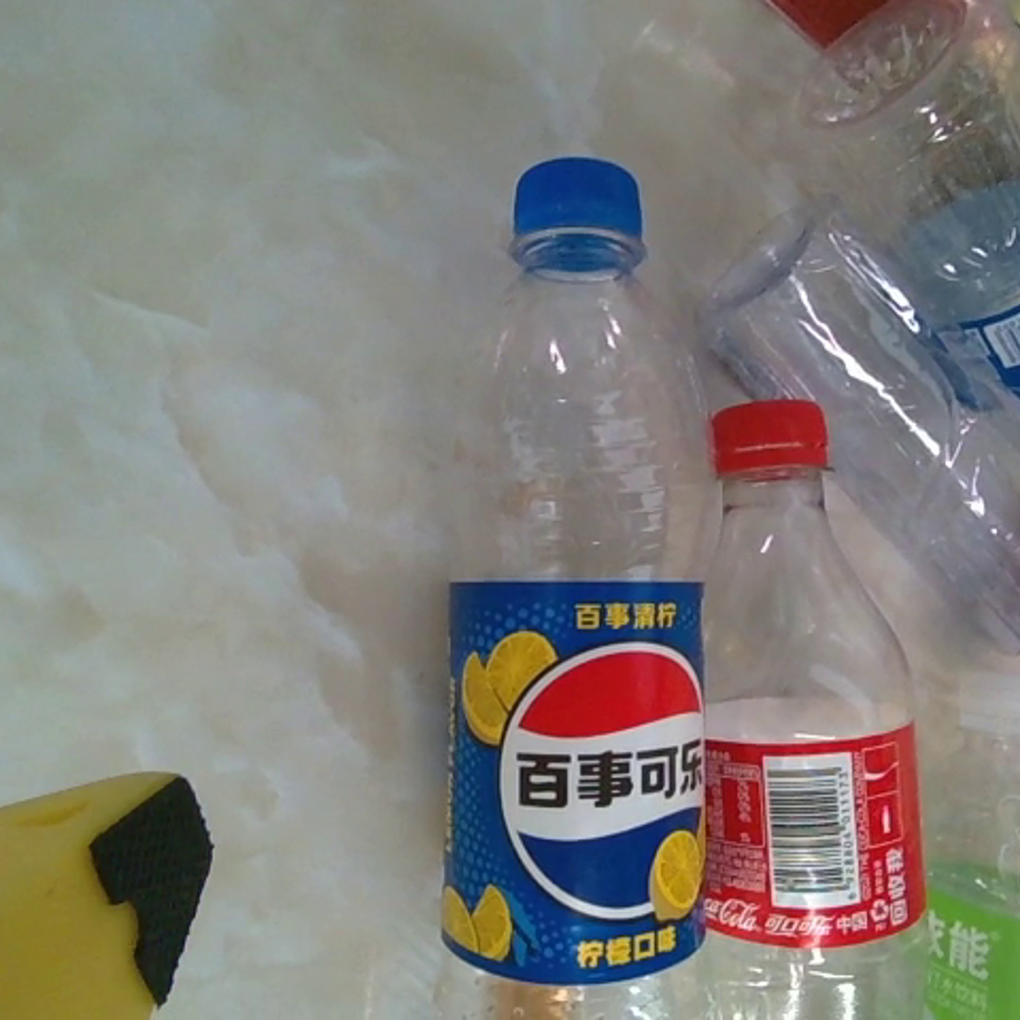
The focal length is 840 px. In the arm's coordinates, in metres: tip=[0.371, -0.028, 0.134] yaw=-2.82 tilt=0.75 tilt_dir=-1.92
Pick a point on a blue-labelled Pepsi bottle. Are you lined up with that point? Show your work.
Blue-labelled Pepsi bottle: pixel (572, 776)
Spot straight below the gripper: (358, 709)
Gap right in the picture ≈ 0.028 m
Gap up in the picture ≈ -0.008 m
Picture right, in the arm's axes = (cos(yaw), sin(yaw)) = (cos(-2.82), sin(-2.82)) = (-0.949, -0.316)
Picture up, in the arm's axes = (-sin(yaw), cos(yaw)) = (0.316, -0.949)
Move = gap right * picture right + gap up * picture up = 0.028 * (-0.949, -0.316) + (-0.008) * (0.316, -0.949) = (-0.029, -0.001) m
Goal = tip + move = (0.371, -0.028) + (-0.029, -0.001) = (0.342, -0.029) m
Distance to move = sqrt((-0.029)^2 + (-0.001)^2) = 0.029 m
Lined up (within 0.02 m)? 0.029 >= 0.02, so no
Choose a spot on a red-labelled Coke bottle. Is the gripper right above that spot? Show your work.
Red-labelled Coke bottle: pixel (810, 819)
Spot straight below the gripper: (358, 709)
Gap right in the picture ≈ 0.086 m
Gap up in the picture ≈ -0.022 m
Picture right, in the arm's axes = (cos(yaw), sin(yaw)) = (cos(-2.82), sin(-2.82)) = (-0.949, -0.316)
Picture up, in the arm's axes = (-sin(yaw), cos(yaw)) = (0.316, -0.949)
Move = gap right * picture right + gap up * picture up = 0.086 * (-0.949, -0.316) + (-0.022) * (0.316, -0.949) = (-0.089, -0.006) m
Goal = tip + move = (0.371, -0.028) + (-0.089, -0.006) = (0.282, -0.034) m
Distance to move = sqrt((-0.089)^2 + (-0.006)^2) = 0.089 m
Lined up (within 0.02 m)? 0.089 >= 0.02, so no
